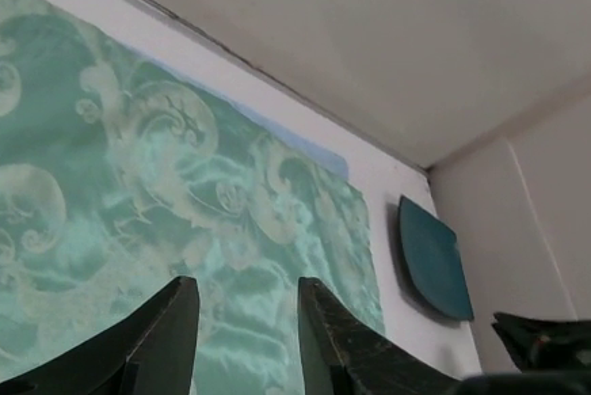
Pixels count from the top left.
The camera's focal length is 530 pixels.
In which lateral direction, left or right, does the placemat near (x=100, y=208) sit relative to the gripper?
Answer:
left
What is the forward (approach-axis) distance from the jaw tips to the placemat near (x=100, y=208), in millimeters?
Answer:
203
